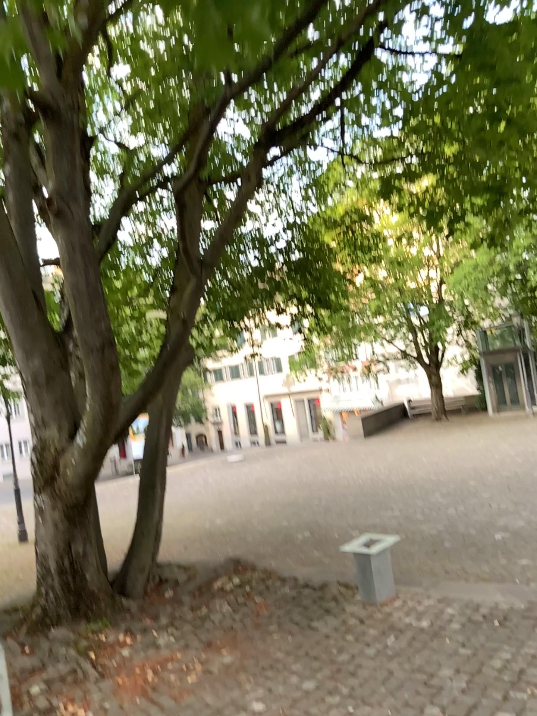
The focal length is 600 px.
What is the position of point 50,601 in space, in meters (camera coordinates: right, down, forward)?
(-1.63, 1.83, 4.45)

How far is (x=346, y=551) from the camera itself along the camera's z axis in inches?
170

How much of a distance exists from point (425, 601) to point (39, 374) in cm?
312

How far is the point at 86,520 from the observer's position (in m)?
4.51

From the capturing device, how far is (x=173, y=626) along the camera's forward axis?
4.20 m

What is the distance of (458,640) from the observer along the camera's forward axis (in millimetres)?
3439

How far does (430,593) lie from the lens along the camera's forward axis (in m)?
4.20

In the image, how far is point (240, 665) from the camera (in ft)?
11.7

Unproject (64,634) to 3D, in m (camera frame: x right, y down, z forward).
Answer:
(-1.44, 1.95, 4.18)

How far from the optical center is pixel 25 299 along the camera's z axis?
13.9 ft

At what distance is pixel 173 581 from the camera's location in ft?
16.1

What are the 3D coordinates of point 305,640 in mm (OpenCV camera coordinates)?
(221, 1781, 3732)

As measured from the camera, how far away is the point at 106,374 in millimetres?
3859

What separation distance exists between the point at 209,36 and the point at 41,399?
3534 millimetres

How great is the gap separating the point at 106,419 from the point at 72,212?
136cm
